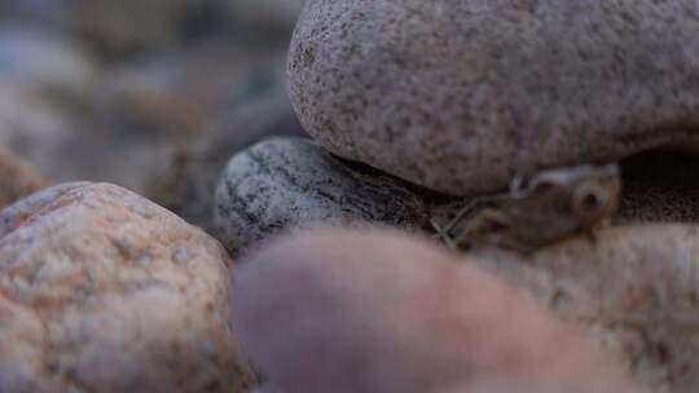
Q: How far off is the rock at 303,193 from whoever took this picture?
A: Somewhere near 32.1 cm.
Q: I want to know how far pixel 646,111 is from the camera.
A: Somewhere near 27.9 cm.
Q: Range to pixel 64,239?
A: 28.1 cm, roughly.
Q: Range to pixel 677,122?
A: It's roughly 28.4 cm from the lens.
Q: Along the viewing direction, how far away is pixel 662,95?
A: About 28.1 cm.
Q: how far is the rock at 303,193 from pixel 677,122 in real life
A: About 9.8 cm, straight-line.
